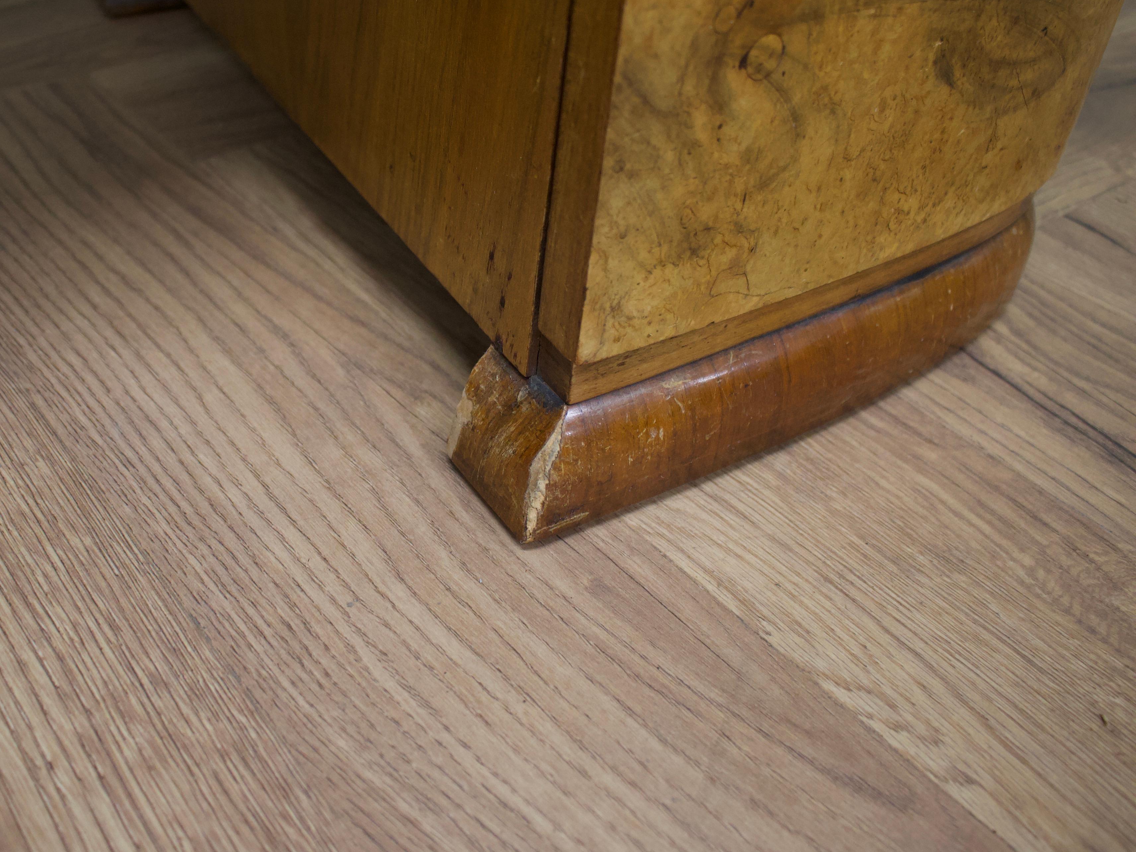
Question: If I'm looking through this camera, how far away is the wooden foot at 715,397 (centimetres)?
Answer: about 77.6 centimetres

